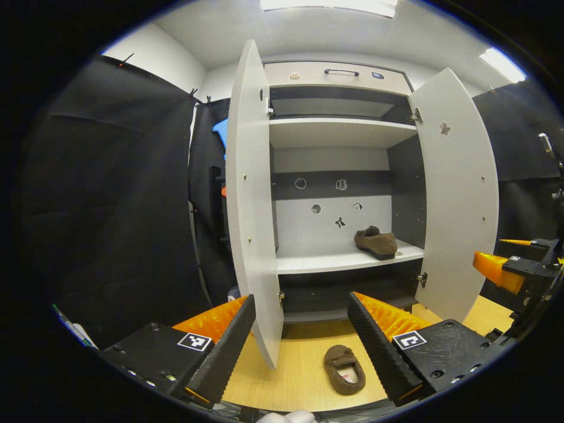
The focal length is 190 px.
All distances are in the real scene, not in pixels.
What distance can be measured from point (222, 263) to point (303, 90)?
44.43 inches

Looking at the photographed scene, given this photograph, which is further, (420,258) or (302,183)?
(302,183)

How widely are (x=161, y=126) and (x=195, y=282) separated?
1.044 m

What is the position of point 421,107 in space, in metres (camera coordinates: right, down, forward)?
(0.406, -0.362, 0.362)

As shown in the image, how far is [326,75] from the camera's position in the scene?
44.1 centimetres

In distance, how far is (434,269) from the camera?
37.7 cm

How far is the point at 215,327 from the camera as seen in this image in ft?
0.301

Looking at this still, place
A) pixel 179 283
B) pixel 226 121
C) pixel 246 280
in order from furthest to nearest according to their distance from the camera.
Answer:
pixel 226 121, pixel 179 283, pixel 246 280

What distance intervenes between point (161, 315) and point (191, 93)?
1.480 metres

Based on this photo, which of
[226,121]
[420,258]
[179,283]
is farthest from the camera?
[226,121]

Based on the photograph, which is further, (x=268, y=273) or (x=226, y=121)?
(x=226, y=121)

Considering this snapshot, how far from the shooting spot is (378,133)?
51.5 cm

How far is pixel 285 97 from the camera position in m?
0.544

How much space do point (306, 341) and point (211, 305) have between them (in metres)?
0.919

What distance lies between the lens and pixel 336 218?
73.8 cm

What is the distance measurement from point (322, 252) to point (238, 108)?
54.1cm

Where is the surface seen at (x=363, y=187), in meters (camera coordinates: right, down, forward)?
(0.339, -0.117, 0.724)

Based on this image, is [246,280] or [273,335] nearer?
[246,280]

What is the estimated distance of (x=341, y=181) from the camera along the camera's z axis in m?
0.729

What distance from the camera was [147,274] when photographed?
0.676 metres

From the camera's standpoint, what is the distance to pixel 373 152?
71.2 centimetres

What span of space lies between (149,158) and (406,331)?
3.416 feet

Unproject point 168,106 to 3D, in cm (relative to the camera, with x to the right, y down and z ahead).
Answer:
(-65.3, -66.3, 74.8)
